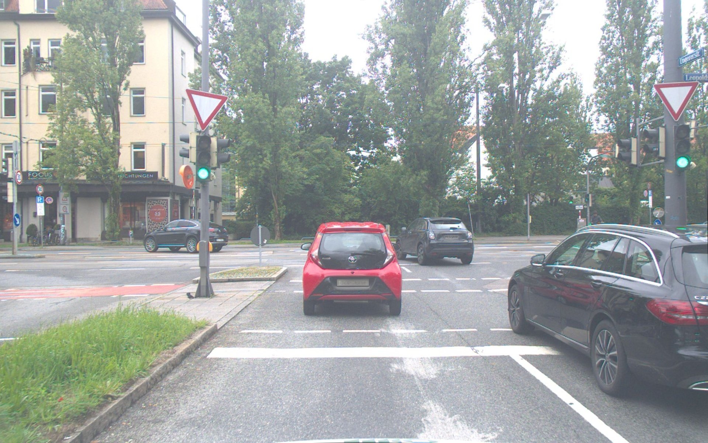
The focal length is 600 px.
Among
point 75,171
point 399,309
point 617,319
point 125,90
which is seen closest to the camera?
point 617,319

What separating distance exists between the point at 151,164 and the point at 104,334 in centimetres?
4673

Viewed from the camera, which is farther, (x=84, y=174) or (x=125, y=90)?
(x=84, y=174)

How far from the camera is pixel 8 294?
44.6 feet

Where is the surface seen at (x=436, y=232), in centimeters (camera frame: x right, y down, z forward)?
(246, 44, 1902)

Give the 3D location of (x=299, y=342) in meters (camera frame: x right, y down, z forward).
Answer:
(-0.76, 1.50, 7.54)

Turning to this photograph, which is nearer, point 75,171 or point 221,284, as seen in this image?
point 221,284

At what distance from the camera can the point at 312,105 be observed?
188ft

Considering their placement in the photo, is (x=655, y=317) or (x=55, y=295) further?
(x=55, y=295)

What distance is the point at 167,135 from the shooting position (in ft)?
163

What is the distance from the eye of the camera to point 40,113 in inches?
1908

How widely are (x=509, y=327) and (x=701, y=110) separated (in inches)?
2081

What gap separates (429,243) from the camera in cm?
1903

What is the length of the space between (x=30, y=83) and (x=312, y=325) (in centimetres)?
4903

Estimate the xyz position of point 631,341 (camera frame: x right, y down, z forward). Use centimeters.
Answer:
(229, 99, 500)

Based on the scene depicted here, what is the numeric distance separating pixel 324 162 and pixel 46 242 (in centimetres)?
2181

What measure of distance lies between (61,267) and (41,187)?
2145 cm

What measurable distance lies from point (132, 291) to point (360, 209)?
37669 millimetres

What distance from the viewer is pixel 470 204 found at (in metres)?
51.1

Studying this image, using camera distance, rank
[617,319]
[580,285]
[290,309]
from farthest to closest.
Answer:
[290,309] → [580,285] → [617,319]

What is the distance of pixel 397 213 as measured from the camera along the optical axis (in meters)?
49.9

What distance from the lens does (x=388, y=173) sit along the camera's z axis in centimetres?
5099

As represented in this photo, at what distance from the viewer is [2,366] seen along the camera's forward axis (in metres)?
4.90
